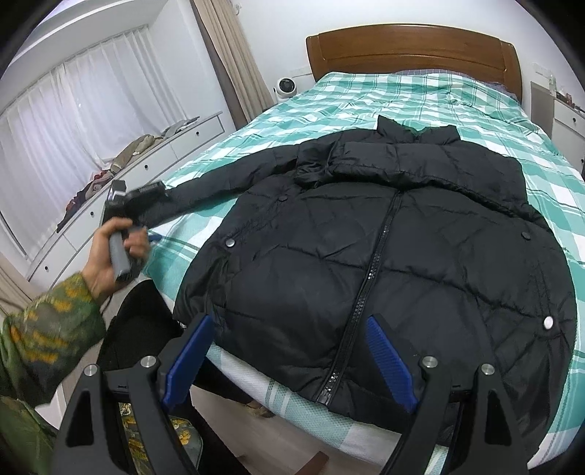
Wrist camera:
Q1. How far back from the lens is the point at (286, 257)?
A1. Depth: 21.9 centimetres.

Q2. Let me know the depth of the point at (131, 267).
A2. Its depth is about 25.9 centimetres.

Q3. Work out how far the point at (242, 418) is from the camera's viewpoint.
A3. Close to 58.4 centimetres.

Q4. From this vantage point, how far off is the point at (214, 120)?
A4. The point at (214, 120) sits about 189.5 centimetres away.

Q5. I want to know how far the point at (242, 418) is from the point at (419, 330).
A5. The distance is about 70.6 centimetres.

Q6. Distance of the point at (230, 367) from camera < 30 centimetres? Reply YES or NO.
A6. YES

